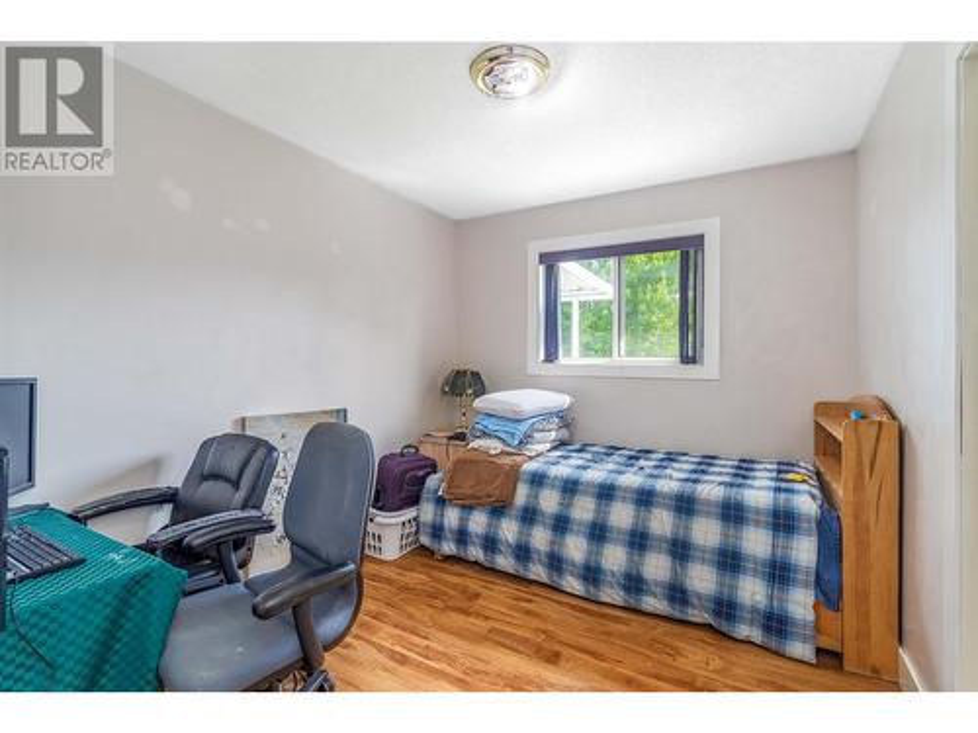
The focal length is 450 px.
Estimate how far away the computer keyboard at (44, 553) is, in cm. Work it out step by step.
Edges: (5, 559), (84, 559)
Physical size: about 19.9 cm
Apparent size = 84 - 5 = 79 px
Distance from the camera = focal length * physical size / apparent size = 450 * 19.9 / 79 = 113.4 cm
